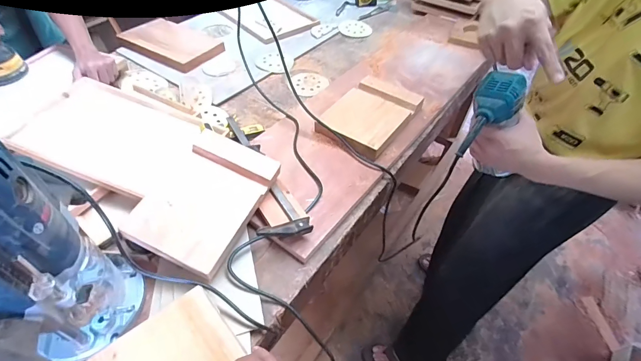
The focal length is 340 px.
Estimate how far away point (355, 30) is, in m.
1.25
